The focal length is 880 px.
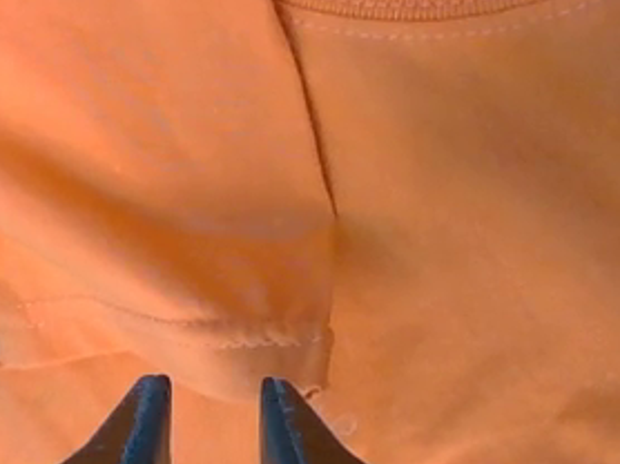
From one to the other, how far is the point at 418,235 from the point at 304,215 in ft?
0.087

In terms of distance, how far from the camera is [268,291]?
0.201 meters

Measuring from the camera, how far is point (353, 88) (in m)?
0.194

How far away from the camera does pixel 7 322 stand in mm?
253

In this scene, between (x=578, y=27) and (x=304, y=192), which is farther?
(x=304, y=192)

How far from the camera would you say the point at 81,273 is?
0.707 feet

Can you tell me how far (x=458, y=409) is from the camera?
0.202m

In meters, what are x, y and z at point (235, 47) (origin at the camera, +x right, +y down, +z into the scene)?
(-0.017, -0.041, 0.200)

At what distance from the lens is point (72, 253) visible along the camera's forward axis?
0.701ft

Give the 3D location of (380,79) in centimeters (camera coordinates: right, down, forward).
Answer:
(1.4, -3.2, 19.0)

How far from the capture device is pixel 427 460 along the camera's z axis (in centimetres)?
20.8

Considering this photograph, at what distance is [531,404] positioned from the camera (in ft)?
0.636

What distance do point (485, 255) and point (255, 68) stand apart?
6.5cm

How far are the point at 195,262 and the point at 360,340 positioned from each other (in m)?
0.043

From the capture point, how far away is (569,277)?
18.5cm

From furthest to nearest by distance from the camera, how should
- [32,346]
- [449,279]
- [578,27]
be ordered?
[32,346]
[449,279]
[578,27]

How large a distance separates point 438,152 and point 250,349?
0.193 feet

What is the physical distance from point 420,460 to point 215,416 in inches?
2.29

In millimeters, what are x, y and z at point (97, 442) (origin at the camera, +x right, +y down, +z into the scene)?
(-28, 27, 110)

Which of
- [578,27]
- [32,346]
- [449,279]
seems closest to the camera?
[578,27]

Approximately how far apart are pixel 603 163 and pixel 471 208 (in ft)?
0.091

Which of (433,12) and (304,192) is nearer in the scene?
(433,12)

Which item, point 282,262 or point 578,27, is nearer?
point 578,27
